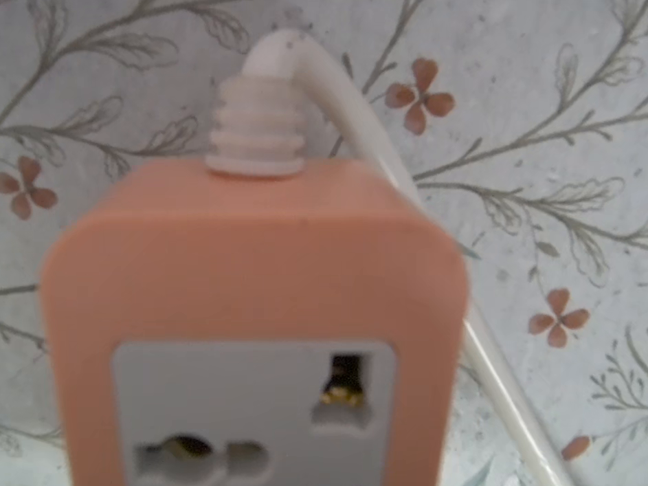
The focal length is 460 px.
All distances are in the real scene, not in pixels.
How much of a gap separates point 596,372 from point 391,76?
0.085m

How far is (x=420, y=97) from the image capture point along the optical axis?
103 millimetres

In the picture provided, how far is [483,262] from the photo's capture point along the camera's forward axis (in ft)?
0.367

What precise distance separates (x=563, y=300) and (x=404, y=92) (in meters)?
0.060

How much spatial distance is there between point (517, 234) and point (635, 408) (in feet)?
0.183

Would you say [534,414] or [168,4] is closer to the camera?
[168,4]

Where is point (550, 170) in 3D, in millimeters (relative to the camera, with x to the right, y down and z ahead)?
(49, -15, 110)

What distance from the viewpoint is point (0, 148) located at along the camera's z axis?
0.089m

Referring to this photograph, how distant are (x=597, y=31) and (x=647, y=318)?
0.210 feet

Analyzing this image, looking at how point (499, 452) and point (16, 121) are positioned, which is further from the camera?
point (499, 452)

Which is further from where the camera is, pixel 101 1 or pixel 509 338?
pixel 509 338

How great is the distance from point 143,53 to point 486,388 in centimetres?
10.7

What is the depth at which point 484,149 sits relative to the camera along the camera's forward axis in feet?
0.352

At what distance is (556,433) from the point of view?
12.4cm

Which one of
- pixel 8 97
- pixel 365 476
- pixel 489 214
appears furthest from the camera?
pixel 489 214

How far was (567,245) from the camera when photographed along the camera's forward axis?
0.115 metres

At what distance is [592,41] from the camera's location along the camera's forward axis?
0.350ft

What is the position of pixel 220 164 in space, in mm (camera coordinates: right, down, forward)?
(-15, -10, 64)

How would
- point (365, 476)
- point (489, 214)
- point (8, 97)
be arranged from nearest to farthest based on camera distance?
1. point (365, 476)
2. point (8, 97)
3. point (489, 214)

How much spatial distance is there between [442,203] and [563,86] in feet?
0.110

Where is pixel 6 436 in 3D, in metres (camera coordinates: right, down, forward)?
(-0.076, 0.043, 0.099)

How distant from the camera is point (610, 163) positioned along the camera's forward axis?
11.3cm

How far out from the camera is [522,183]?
0.110 m
